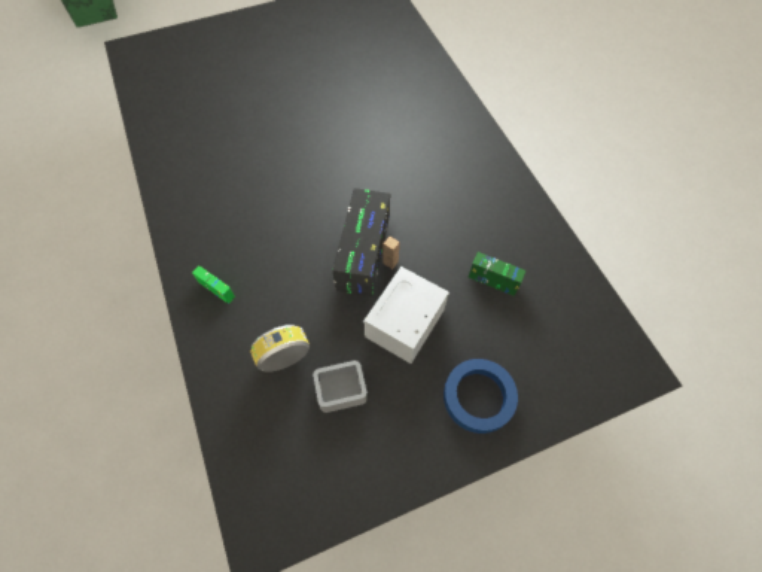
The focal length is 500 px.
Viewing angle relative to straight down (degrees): 27
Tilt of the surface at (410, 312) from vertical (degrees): 89
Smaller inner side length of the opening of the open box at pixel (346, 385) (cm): 5
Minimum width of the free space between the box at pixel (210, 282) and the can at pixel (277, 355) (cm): 12
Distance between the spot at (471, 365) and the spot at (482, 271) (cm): 16
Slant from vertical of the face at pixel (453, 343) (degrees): 90
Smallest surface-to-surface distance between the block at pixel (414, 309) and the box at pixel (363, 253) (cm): 3
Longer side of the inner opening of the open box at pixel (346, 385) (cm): 6
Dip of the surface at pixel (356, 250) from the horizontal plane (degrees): 0
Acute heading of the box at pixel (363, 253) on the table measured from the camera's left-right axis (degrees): 80
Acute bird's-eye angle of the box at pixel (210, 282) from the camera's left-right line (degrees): 35
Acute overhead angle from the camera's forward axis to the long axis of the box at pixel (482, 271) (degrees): 65
